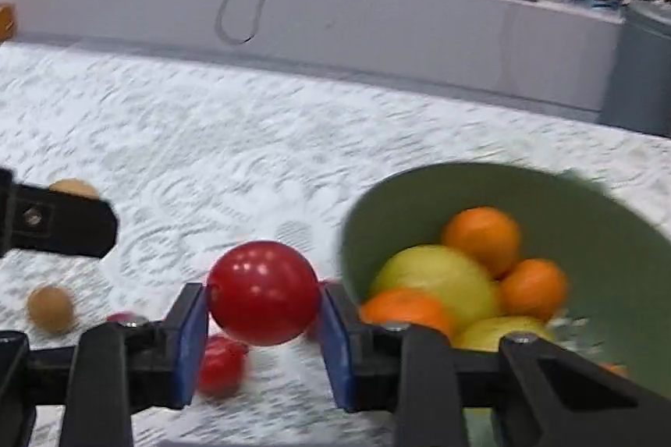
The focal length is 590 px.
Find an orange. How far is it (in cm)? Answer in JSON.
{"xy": [484, 234], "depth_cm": 31.0}
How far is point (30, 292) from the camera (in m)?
0.336
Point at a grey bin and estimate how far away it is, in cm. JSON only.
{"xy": [662, 37], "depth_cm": 130.1}
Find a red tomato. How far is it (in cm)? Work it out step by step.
Pixel: (263, 290)
Opposite edges: (262, 241), (262, 345)
Apparent size = 345 - 241 = 104 px
Real size ≈ 2.6 cm
Distance = focal length × real size / apparent size = 590 × 2.6 / 104 = 14.8 cm
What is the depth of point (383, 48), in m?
1.770
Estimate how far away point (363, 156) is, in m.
0.507
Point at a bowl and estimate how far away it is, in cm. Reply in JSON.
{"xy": [640, 311], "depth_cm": 27.3}
